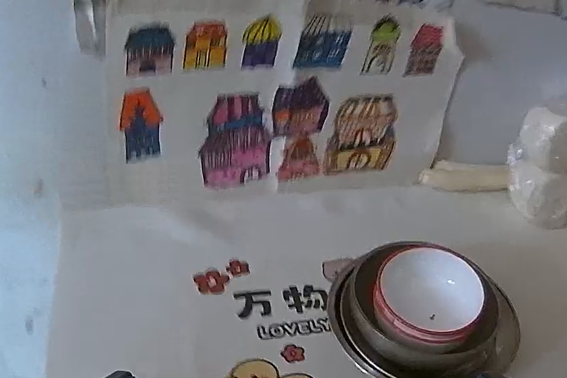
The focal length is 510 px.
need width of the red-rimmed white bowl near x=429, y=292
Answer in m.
About 0.092 m.

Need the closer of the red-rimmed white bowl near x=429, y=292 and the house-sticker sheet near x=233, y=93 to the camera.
The red-rimmed white bowl.

